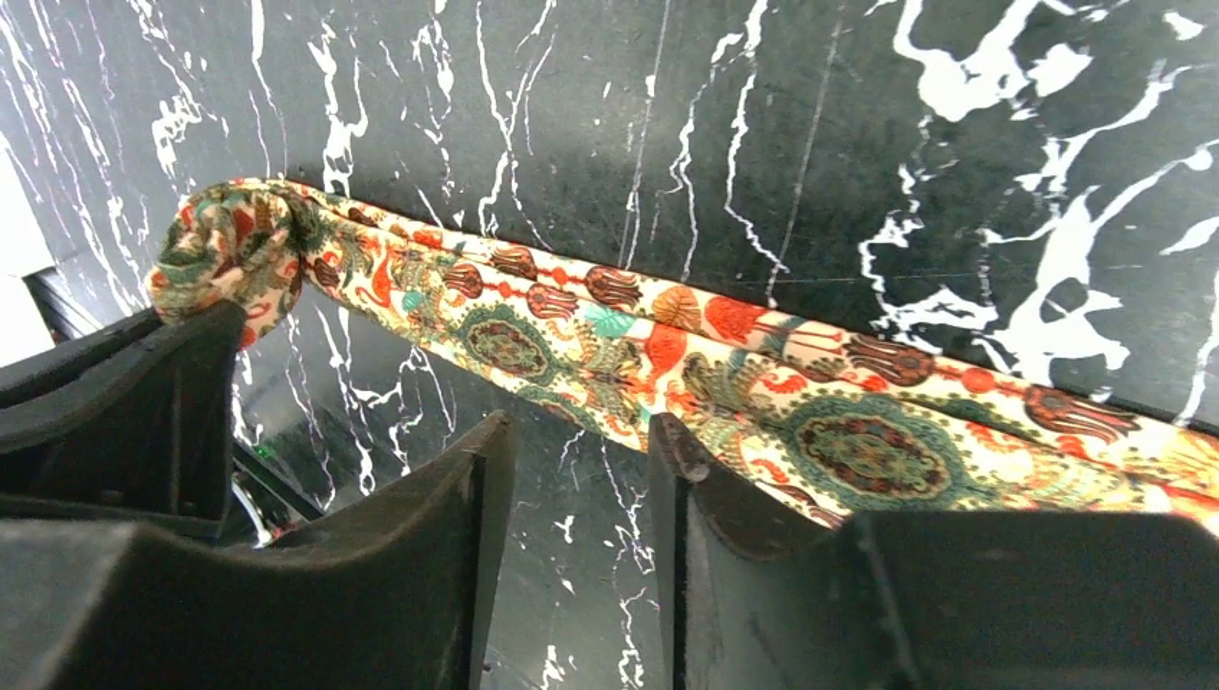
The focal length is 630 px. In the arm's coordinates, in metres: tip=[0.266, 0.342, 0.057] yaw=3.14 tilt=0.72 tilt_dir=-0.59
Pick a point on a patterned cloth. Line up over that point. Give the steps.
Patterned cloth: pixel (857, 423)
Spot straight below the gripper: (643, 374)
Offset right in the image ≈ 0.056 m
Offset up in the image ≈ 0.004 m
Image right, in the arm's axes = (cos(yaw), sin(yaw)) = (cos(3.14), sin(3.14)) = (-1.000, 0.002)
Image up, in the arm's axes = (-sin(yaw), cos(yaw)) = (-0.002, -1.000)
Move = offset right × image right + offset up × image up = 0.056 × (-1.000, 0.002) + 0.004 × (-0.002, -1.000) = (-0.056, -0.004) m
New position = tip + move = (0.266, 0.342) + (-0.056, -0.004) = (0.210, 0.338) m
Length of the move = √((-0.056)² + (-0.004)²) = 0.056 m
Lined up before the move (within 0.02 m)? 0.056 ≥ 0.02, so no
